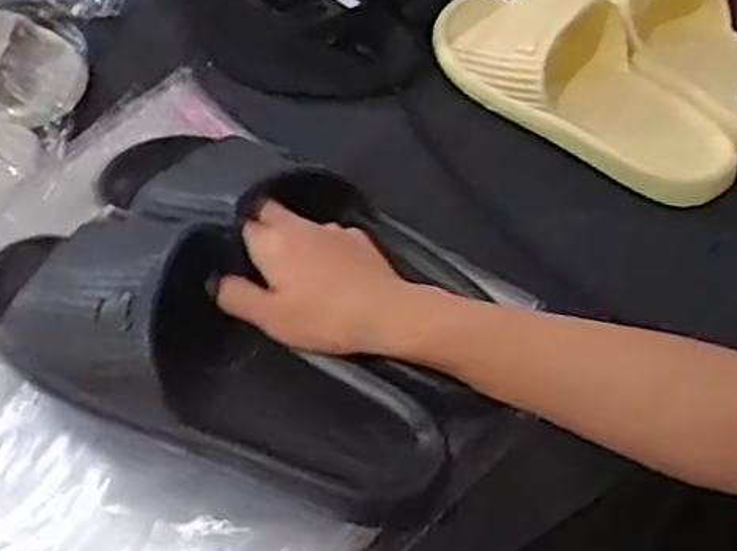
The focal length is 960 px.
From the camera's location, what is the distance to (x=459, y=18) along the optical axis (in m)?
0.763

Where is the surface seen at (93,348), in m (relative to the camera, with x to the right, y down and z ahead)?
(-0.139, 0.037, 0.484)

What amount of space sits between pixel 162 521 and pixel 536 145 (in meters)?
0.396

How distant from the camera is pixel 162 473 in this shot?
1.585 ft

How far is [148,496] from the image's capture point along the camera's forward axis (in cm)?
48.2

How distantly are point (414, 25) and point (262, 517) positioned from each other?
17.54 inches

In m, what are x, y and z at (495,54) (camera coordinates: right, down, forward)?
(0.094, -0.165, 0.724)

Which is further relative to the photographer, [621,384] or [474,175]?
[474,175]

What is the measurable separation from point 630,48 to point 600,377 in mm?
351

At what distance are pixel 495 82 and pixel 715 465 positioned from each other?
0.343 metres

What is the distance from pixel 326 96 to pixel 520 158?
151mm

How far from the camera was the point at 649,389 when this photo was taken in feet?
1.652

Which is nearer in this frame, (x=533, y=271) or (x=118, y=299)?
(x=118, y=299)

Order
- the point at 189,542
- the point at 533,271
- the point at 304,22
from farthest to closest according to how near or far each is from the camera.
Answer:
the point at 304,22 → the point at 533,271 → the point at 189,542

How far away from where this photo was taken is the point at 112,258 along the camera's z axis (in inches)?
20.49

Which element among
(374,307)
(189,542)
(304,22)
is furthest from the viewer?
(304,22)

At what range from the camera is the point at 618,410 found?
503 mm

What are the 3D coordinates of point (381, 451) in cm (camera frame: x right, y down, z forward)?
(0.7, 8.9, 48.5)

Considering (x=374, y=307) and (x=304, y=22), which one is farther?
(x=304, y=22)

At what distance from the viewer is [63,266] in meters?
0.530

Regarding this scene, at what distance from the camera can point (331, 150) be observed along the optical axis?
677 millimetres

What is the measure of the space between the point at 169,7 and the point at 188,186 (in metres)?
0.270

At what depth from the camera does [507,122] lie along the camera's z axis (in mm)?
726
